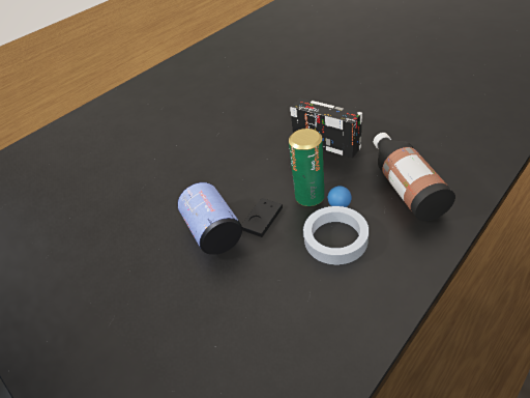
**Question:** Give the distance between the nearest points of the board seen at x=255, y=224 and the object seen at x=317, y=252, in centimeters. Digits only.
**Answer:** 6.3

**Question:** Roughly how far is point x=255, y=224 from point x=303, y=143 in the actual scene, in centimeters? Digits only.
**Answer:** 16.5

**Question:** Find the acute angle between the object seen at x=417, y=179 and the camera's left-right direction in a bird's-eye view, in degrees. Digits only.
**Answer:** 75

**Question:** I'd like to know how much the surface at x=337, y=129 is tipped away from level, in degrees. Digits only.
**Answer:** 90

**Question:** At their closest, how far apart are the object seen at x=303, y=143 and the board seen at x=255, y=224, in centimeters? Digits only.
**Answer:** 2.7

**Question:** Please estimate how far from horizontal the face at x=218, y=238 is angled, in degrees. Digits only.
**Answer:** 90

